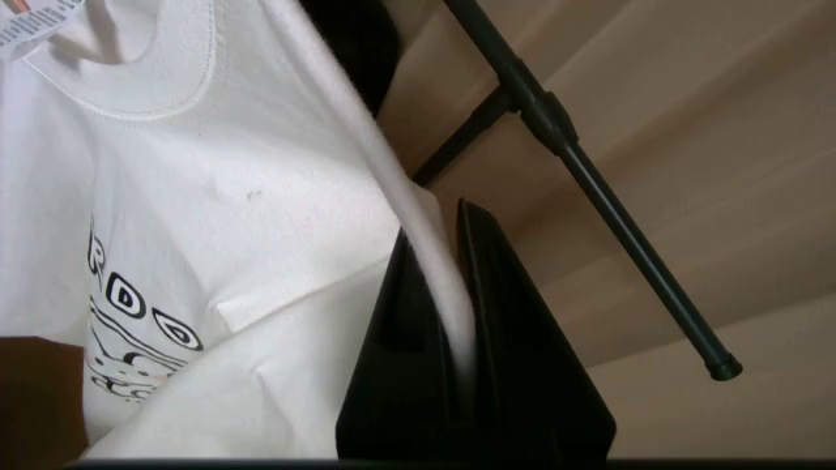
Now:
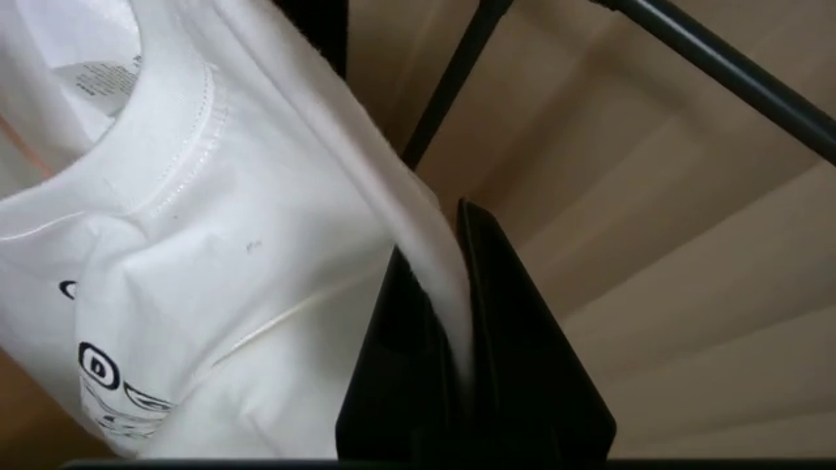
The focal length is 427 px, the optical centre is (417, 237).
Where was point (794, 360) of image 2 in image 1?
out of view
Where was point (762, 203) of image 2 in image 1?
[667, 350]
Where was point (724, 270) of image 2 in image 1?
[628, 402]
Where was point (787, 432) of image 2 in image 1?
out of view
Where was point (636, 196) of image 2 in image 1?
[572, 310]
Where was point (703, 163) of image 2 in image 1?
[629, 301]
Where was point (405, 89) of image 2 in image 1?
[416, 155]
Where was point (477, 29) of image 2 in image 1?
[463, 133]
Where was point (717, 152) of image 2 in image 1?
[641, 295]
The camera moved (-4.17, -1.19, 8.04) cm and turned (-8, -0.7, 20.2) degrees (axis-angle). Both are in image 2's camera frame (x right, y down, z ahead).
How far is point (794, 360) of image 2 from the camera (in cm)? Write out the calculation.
Same point in image 1: out of view, so can't triangulate
Estimated depth: about 63.4 cm
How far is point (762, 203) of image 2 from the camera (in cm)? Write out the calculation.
Same point in image 1: (667, 350)
Lens distortion: small
With the camera's turn undone = (667, 350) rotated by (8, 0.7, -20.2) degrees = (684, 197)
Disparity in x = 684 - 762 = -78 px
Pixels from centre = 684 - 417 = 267 px
Depth = (focal length * move right - pixels from centre * move ahead) / disparity = (427 * (-4.17) - 267 * 8.04) / (-78) = (-1780.59 - 2146.68) / (-78) = -3927.27 / (-78) = 50.3 cm
